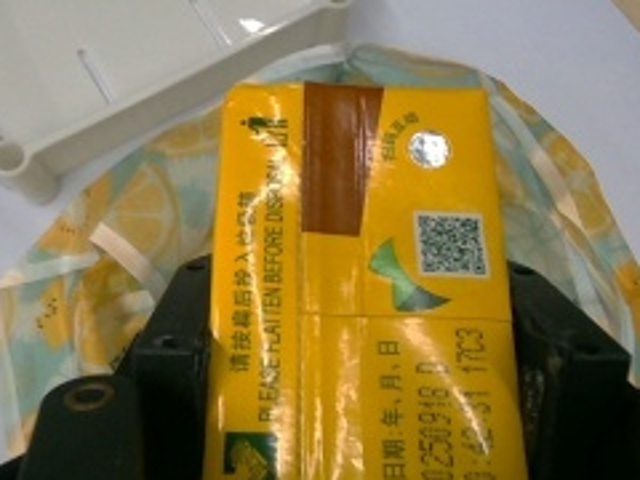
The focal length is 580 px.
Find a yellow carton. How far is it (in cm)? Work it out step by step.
Position in the image: (364, 438)
Edges: (212, 317), (510, 317)
Size in pixels = 510 - 212 = 298 px
Physical size ≈ 4.2 cm
Depth = focal length * physical size / size in pixels = 580 * 4.2 / 298 = 8.2 cm
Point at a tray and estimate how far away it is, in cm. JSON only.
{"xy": [57, 38], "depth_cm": 29.5}
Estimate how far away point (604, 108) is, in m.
0.303
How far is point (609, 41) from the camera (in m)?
0.314
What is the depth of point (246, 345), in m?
0.080
